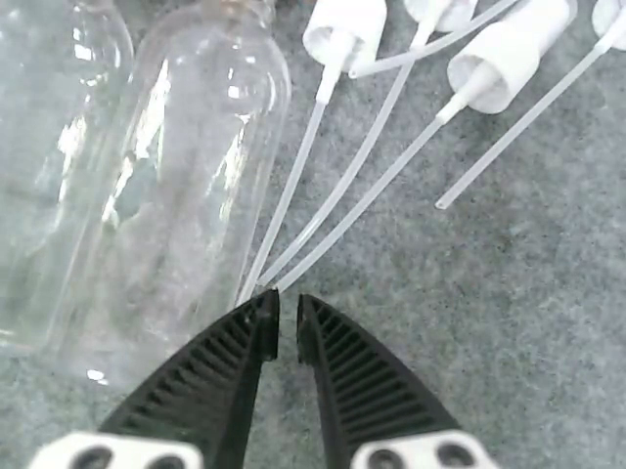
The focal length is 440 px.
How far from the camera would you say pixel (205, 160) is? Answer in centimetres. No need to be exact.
14 centimetres

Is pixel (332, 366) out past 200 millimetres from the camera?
nope

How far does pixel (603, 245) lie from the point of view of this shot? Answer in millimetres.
148 millimetres

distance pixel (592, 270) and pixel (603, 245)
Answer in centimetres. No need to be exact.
1 centimetre

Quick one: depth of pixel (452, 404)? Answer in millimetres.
139 millimetres

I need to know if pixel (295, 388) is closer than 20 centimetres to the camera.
yep

